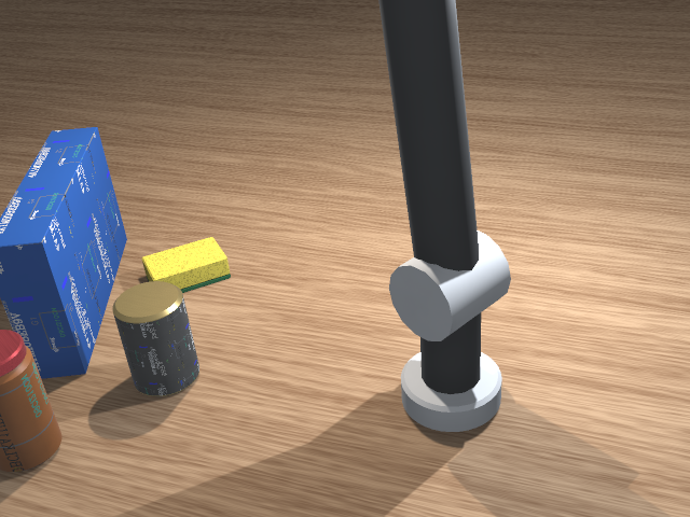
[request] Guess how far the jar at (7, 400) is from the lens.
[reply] Approximately 768 millimeters.
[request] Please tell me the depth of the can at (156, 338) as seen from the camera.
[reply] Approximately 851 millimeters.
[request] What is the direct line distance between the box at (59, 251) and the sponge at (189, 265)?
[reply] Approximately 197 millimeters.
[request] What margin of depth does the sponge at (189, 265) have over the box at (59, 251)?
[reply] Approximately 163 millimeters.
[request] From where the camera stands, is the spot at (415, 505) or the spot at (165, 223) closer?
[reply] The spot at (415, 505).
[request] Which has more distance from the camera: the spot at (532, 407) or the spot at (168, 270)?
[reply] The spot at (168, 270).
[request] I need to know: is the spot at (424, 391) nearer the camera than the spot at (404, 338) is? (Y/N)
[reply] Y.
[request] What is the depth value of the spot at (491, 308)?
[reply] Approximately 984 millimeters.
